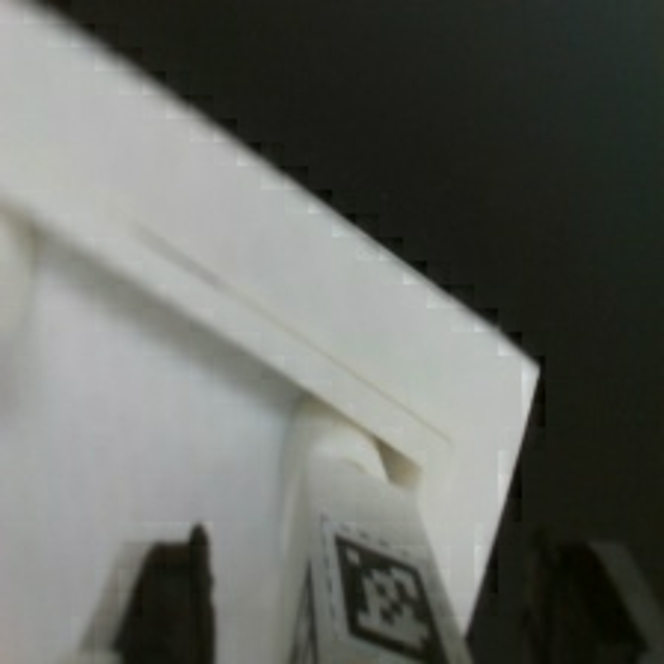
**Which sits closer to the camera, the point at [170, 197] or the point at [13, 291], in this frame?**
point at [170, 197]

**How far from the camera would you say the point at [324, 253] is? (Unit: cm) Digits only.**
12.4

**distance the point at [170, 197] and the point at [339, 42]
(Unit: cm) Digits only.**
6.0

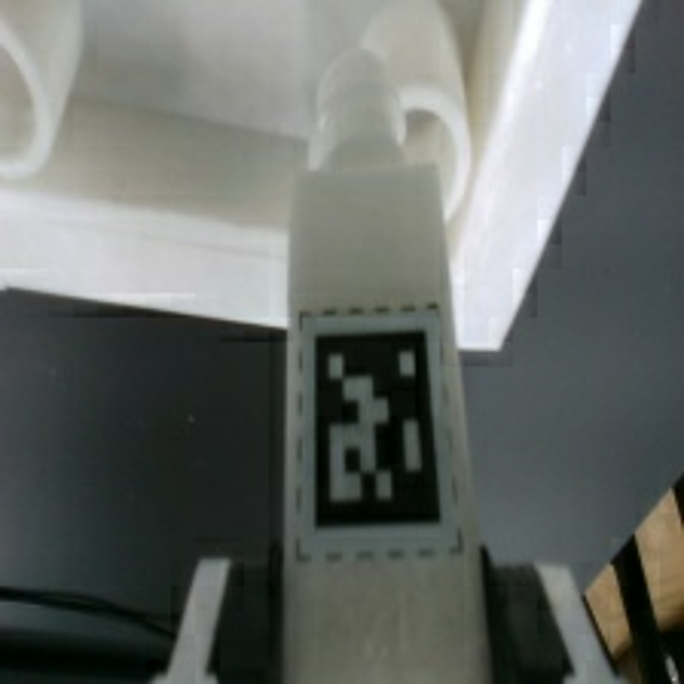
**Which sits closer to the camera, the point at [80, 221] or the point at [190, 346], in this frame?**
point at [80, 221]

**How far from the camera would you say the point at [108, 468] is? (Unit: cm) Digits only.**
27.4

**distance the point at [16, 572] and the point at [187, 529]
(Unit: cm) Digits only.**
13.4

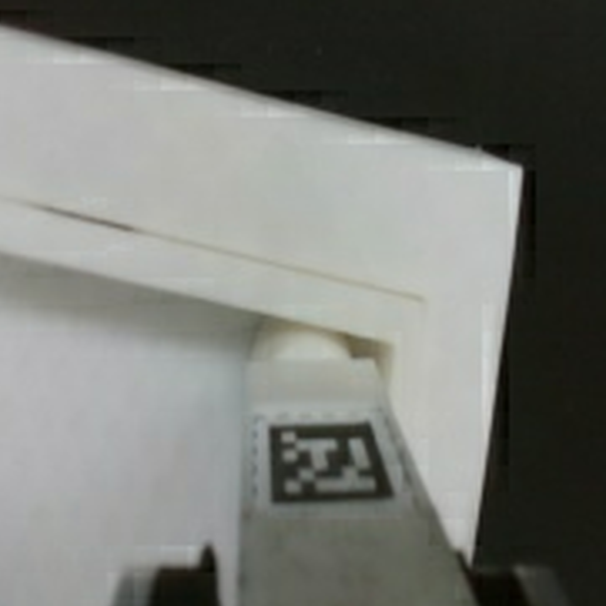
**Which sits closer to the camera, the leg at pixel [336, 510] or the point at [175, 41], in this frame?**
leg at pixel [336, 510]

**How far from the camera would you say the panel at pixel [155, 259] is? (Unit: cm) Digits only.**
12.3

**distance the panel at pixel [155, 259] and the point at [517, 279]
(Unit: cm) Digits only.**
10.4

